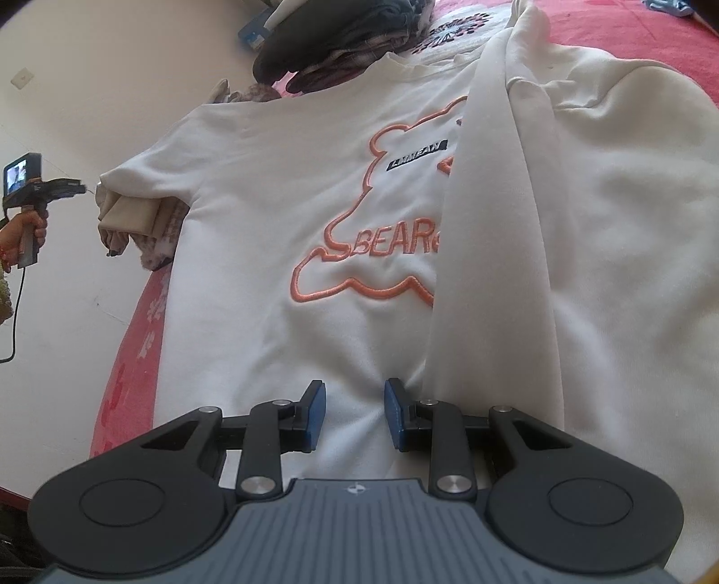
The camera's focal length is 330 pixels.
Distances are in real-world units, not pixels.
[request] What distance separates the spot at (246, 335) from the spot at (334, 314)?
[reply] roughly 8.2 cm
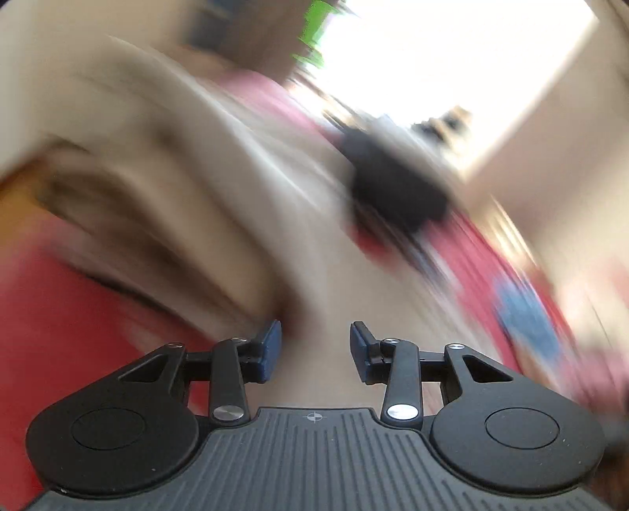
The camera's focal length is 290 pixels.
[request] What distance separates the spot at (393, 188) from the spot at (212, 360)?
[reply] roughly 45.9 cm
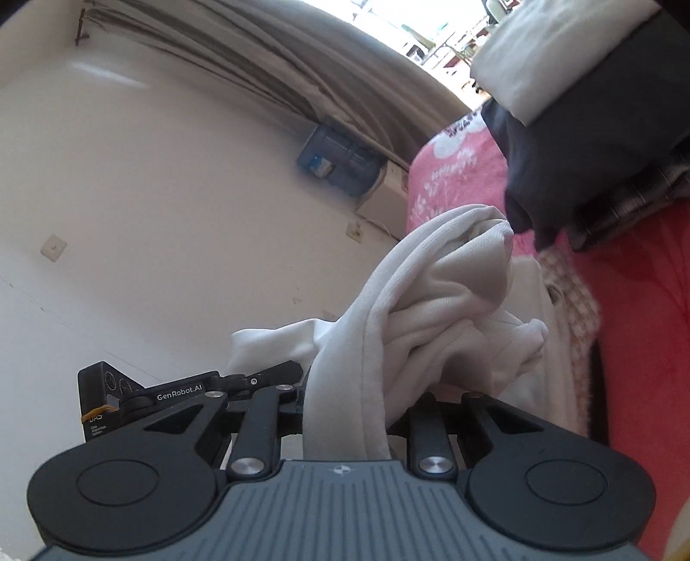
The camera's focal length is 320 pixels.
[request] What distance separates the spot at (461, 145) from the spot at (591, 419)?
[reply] roughly 52.3 cm
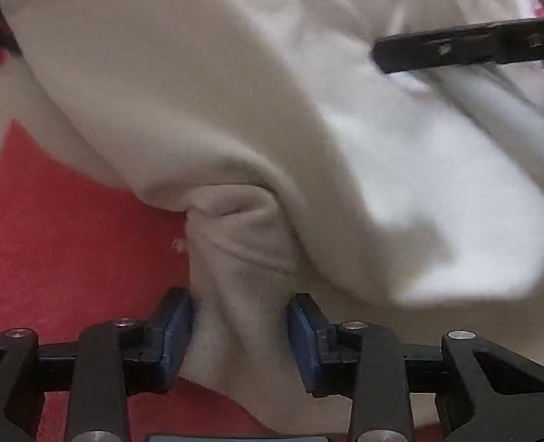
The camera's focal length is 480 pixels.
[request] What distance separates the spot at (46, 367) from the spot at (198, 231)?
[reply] roughly 6.7 cm
